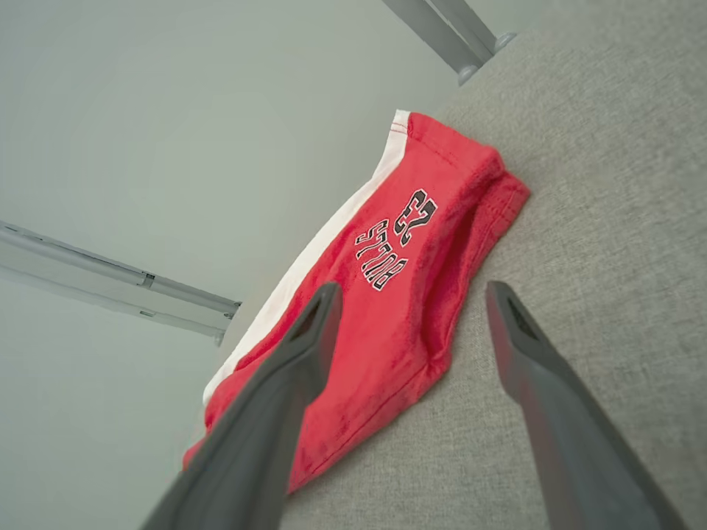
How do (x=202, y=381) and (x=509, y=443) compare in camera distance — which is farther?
(x=202, y=381)

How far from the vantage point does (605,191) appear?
0.421 ft

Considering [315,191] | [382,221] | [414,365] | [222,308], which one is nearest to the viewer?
[414,365]

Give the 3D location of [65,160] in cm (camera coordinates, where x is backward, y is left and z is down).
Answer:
(-81.9, 60.2, -22.1)

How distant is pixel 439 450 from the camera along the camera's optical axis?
0.151 meters

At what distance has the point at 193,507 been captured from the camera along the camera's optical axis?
0.056m

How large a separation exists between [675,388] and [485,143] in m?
0.160

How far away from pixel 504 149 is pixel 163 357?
1.147m

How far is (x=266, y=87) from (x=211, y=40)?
0.099 metres

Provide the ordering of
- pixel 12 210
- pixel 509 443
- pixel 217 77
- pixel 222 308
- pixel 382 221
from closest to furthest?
pixel 509 443
pixel 382 221
pixel 217 77
pixel 12 210
pixel 222 308

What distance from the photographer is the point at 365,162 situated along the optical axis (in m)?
0.730

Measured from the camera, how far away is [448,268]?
0.547 ft

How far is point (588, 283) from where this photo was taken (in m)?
0.121

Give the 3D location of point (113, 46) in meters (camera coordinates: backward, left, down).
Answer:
(-0.601, 0.376, -0.346)

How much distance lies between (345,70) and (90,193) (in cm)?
68.5

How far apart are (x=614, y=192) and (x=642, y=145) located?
21 millimetres

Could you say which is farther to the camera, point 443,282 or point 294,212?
point 294,212

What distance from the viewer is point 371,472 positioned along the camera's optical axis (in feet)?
0.596

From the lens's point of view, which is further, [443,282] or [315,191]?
[315,191]

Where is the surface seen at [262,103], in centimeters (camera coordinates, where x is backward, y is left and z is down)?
(-65.3, 15.7, -28.3)

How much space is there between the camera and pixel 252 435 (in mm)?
66

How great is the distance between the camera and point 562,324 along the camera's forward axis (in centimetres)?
12.4

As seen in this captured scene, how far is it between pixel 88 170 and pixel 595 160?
38.65 inches
